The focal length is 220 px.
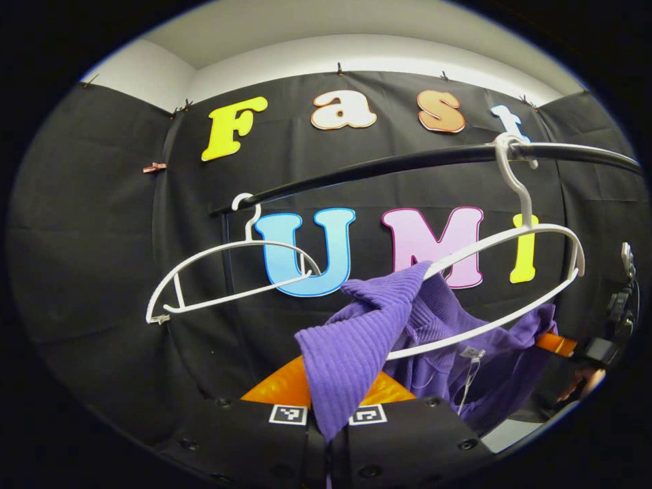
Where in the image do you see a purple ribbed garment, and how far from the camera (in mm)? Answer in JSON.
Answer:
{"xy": [369, 333], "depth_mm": 89}

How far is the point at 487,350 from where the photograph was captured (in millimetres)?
149

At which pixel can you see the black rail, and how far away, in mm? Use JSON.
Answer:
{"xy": [410, 161], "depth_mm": 171}

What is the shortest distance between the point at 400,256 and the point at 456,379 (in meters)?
0.523

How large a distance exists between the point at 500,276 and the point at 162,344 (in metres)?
1.414

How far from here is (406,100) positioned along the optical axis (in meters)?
0.626

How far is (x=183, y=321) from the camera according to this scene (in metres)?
0.784

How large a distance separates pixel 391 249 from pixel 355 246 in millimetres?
114

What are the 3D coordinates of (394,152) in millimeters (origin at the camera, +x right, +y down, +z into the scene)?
(229, -352, 643)

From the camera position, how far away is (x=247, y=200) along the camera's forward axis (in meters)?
0.333

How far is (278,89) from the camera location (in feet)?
2.275

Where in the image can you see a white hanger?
[505, 271]

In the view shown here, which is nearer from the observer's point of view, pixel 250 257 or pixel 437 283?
pixel 437 283

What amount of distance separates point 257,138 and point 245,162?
12.0cm

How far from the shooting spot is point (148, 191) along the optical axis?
2.275 feet

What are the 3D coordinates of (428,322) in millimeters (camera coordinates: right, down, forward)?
(80, 70, 147)

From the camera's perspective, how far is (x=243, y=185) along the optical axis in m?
0.717

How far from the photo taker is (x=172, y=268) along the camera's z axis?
75.9 cm

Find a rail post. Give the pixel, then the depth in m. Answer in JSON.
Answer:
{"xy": [228, 257], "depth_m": 0.433}

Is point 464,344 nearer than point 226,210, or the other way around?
point 464,344

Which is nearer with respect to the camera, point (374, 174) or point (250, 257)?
point (374, 174)
